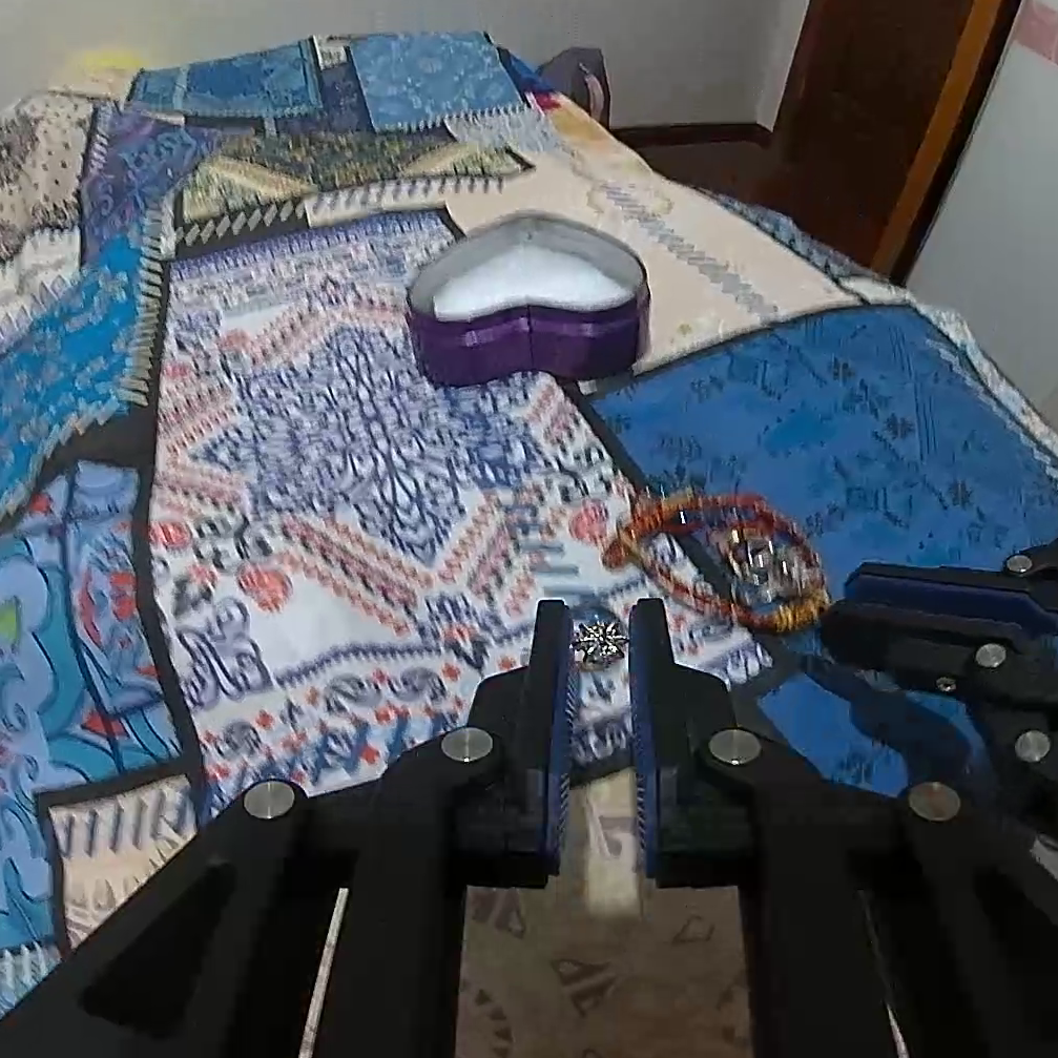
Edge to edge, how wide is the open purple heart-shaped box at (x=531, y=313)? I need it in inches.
3.9 inches
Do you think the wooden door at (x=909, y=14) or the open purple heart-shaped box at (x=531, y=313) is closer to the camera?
the open purple heart-shaped box
